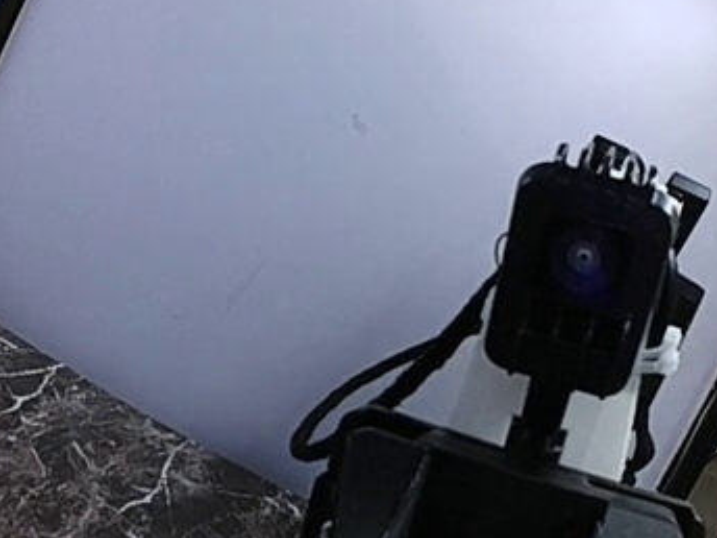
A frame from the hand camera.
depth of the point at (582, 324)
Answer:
Its depth is about 155 mm.
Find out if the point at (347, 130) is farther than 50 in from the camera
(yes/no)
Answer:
No.
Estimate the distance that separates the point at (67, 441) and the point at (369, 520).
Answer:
Straight line: 568 mm.
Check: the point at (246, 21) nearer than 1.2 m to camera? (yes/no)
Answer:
Yes.
